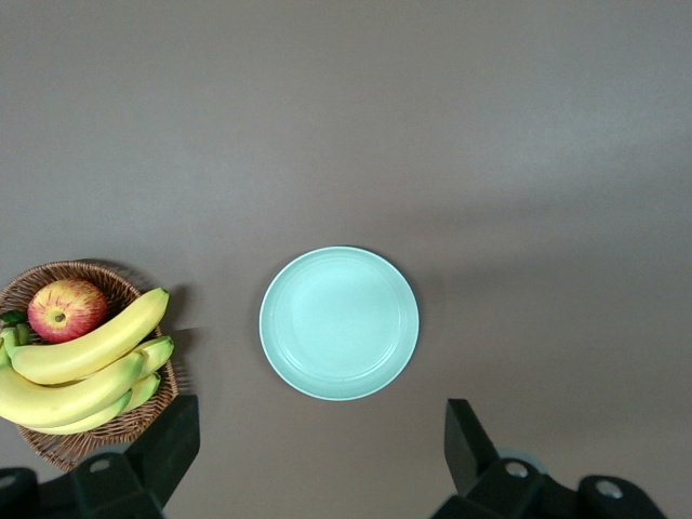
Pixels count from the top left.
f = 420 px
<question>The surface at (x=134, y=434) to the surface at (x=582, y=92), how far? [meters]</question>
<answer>0.724 m.</answer>
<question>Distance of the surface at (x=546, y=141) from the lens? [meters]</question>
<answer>0.526 m.</answer>
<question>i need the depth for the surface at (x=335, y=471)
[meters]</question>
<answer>0.576 m.</answer>
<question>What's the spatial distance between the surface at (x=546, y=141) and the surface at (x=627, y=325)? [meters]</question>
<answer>0.275 m.</answer>
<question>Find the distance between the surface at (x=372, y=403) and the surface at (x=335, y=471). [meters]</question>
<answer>0.111 m.</answer>
